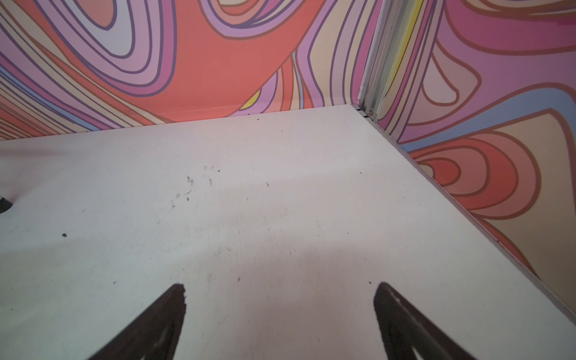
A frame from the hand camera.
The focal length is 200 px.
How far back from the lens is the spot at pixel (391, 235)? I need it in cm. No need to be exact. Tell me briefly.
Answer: I'd say 20 cm.
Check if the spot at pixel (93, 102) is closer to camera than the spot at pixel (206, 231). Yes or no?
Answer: No.
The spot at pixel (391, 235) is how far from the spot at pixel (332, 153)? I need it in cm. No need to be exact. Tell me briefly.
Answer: Estimated: 13 cm.
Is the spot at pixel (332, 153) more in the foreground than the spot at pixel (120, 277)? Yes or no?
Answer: No.
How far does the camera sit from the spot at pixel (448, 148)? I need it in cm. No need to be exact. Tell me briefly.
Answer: Roughly 30 cm from the viewpoint.
